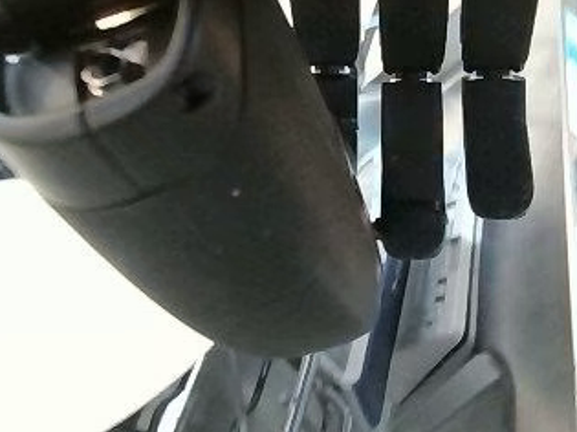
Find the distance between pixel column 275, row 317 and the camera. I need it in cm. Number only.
7.9
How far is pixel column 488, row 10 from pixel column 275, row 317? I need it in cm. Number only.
9.1
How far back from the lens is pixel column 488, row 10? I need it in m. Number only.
0.123
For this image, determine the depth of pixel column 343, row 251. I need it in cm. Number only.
7.6
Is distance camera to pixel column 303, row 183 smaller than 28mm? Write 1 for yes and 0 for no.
0
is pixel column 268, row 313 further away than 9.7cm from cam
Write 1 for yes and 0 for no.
0
